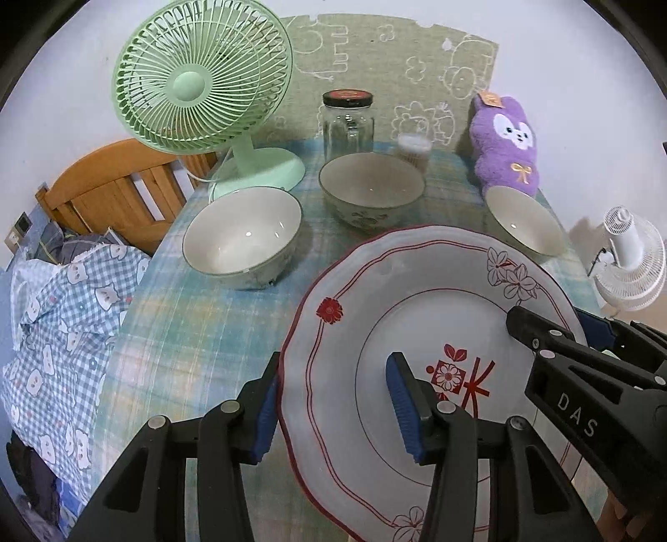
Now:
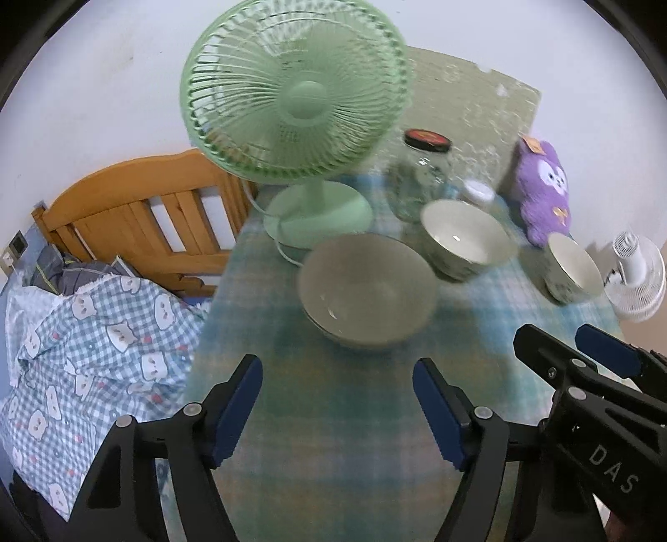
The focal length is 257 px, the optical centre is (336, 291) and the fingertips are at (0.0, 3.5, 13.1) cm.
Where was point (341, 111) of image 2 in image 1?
[218, 90]
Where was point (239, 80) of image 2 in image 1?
[144, 79]
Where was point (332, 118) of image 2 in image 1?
[211, 96]
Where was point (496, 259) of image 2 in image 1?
[400, 204]
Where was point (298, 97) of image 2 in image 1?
[179, 85]
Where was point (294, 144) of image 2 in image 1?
[188, 120]
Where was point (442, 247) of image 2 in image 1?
[330, 195]
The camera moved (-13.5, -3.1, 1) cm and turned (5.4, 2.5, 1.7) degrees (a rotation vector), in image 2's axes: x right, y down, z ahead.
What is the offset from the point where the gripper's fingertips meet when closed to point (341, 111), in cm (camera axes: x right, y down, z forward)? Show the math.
Match in image 1: (218, 90)
Lens distortion: too large to triangulate
Depth by eye ≈ 17.7 cm
Right of the camera ≈ 0.4 cm
Down from the camera ≈ -15.1 cm
From the fingertips = (right, down, depth) - fingertips = (0.4, -15.1, 17.7) - (0.0, 3.5, 13.1) = (0.4, -18.6, 4.6) cm
Is that point where the fingertips would close? no
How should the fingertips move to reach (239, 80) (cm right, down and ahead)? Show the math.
Match in image 1: (144, 79)
Lens distortion: too large to triangulate
Depth by eye ≈ 14.3 cm
Right of the camera ≈ -7.8 cm
Down from the camera ≈ -17.0 cm
From the fingertips = (right, down, depth) - fingertips = (-7.8, -17.0, 14.3) - (0.0, 3.5, 13.1) = (-7.8, -20.5, 1.2) cm
Is that point where the fingertips would close? no
